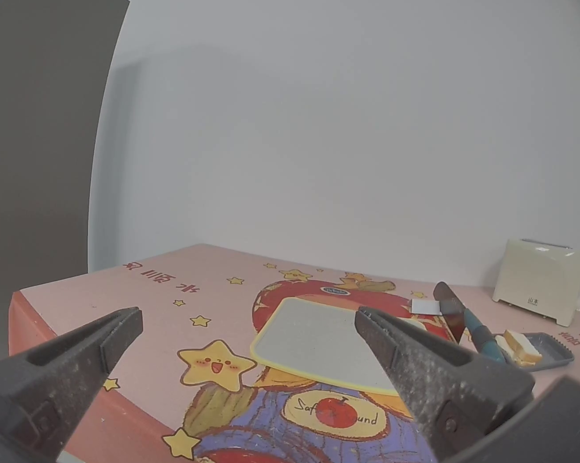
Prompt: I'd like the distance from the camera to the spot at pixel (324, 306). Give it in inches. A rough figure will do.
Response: About 17 in.

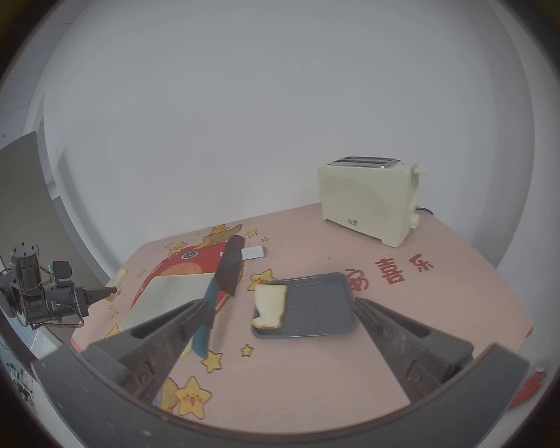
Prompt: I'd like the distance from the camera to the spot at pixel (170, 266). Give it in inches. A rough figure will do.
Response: About 17 in.

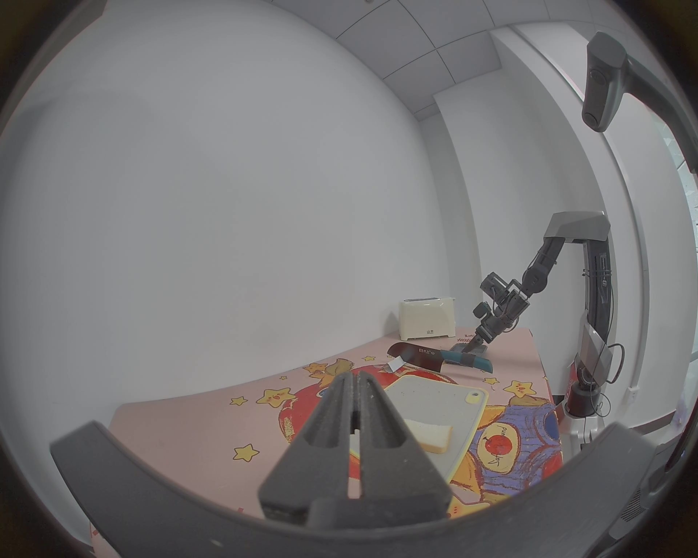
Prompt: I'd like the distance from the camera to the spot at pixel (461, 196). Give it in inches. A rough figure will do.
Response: About 58 in.

